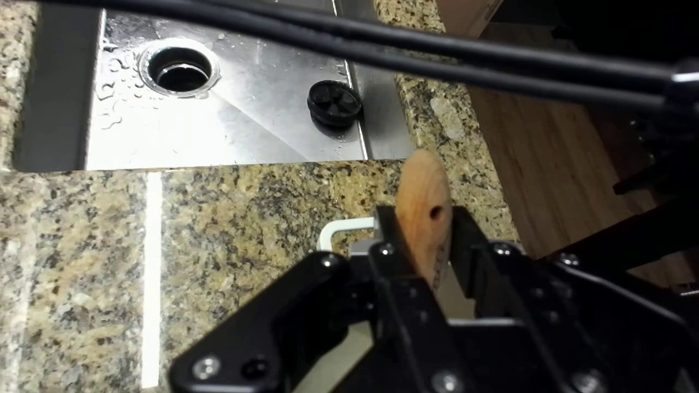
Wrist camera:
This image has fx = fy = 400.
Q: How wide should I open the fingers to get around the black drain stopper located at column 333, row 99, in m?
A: About 0.085 m
